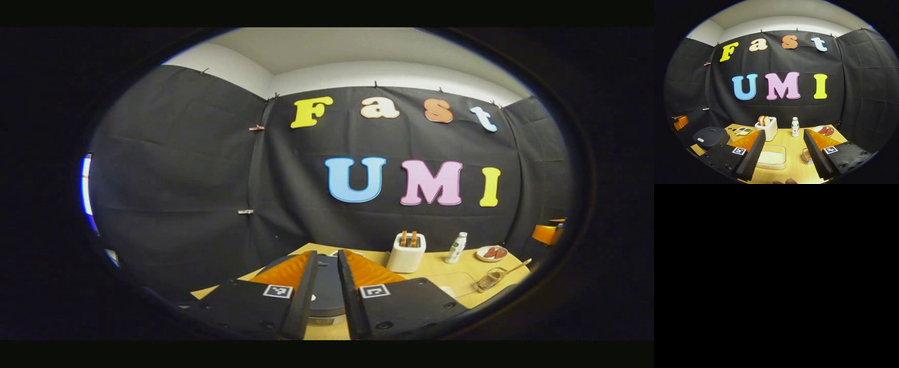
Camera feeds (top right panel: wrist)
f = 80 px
viewer distance to the surface at (751, 150) - 2.7 inches.
the bottle at (795, 127) z-depth - 22.2 inches.
farther object (the table at (789, 139) | the surface at (760, 143)) - The table at (789, 139).
sensor-to-toaster at (767, 127) distance - 20.3 inches.
closest between the surface at (810, 129) and the plate at (824, 130) - The plate at (824, 130).
straight-line distance the bottle at (795, 127) to the table at (789, 139) - 5.1 inches.
the surface at (808, 39) camera distance - 32.6 inches.
